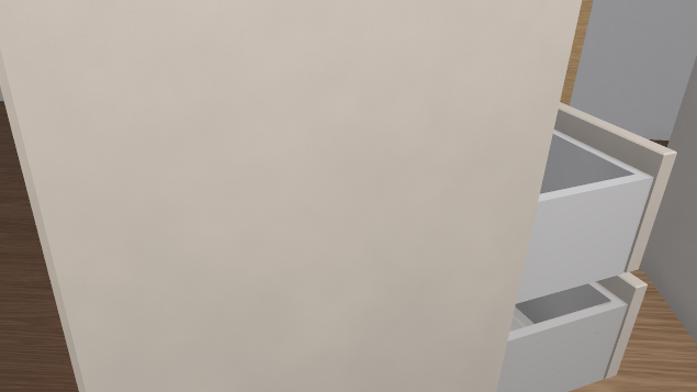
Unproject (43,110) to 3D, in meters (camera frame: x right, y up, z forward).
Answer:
(-0.107, 0.030, 0.203)

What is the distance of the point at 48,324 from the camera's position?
1.989 m

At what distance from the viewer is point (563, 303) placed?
0.513 m

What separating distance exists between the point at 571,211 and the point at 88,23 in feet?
0.993

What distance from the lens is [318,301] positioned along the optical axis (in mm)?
296

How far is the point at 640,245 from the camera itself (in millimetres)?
429

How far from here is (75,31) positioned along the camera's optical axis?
19.7 centimetres

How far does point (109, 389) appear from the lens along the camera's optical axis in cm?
26.5

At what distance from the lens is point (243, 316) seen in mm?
280

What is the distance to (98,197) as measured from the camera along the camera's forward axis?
0.225 meters

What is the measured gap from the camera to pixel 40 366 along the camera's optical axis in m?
1.812

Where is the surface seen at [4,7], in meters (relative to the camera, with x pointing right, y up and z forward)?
(-0.109, 0.060, 0.185)

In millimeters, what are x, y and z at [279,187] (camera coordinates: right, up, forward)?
(-30, 4, 258)
